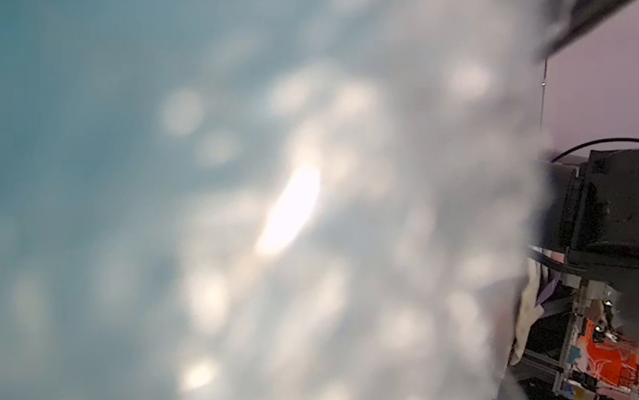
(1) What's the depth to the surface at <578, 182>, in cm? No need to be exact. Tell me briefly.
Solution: Somewhere near 46 centimeters.
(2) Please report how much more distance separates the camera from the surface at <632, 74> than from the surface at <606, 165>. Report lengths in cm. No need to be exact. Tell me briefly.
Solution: The gap is 24 centimeters.
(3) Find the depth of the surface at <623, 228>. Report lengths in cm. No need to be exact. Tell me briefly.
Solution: Depth: 43 centimeters.
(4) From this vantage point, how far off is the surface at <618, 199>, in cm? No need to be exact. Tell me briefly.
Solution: Depth: 44 centimeters.
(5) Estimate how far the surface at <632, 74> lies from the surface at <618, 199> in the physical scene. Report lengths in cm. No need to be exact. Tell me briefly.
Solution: They're about 33 centimeters apart.
